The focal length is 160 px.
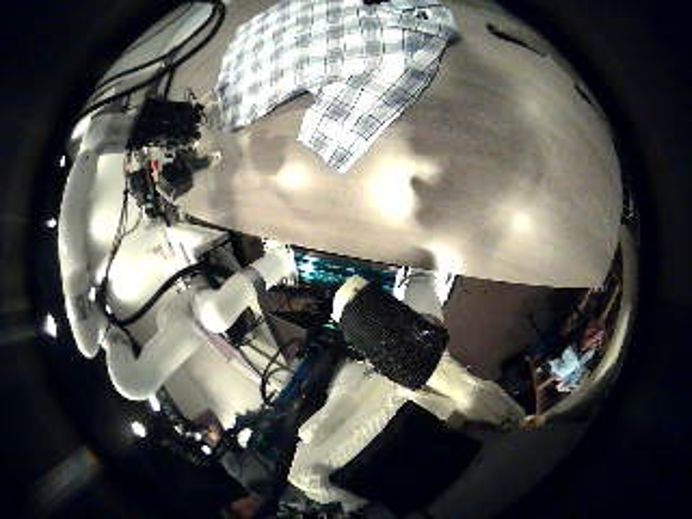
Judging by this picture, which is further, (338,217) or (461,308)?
(461,308)

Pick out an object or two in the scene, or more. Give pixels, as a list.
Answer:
- table (498, 174)
- shirt (336, 76)

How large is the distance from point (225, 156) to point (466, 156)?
53.6 cm

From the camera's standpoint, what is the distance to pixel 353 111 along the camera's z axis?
203mm

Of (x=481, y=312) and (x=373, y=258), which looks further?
(x=481, y=312)

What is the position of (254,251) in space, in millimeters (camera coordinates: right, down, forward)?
(-980, -40, 1725)

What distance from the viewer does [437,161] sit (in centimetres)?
19.4

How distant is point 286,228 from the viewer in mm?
371

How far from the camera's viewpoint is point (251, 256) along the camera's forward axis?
5.863ft

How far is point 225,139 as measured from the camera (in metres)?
0.316

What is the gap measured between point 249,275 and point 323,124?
15.92 inches

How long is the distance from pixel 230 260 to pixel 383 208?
1.395 metres

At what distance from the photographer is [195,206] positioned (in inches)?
20.62

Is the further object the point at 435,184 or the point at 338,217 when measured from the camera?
the point at 338,217

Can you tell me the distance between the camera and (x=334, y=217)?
1.013 ft

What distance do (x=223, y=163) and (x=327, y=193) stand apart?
13.46 inches

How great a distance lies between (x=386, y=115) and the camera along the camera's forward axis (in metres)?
0.189

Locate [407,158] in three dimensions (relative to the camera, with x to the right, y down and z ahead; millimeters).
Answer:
(100, -144, 211)
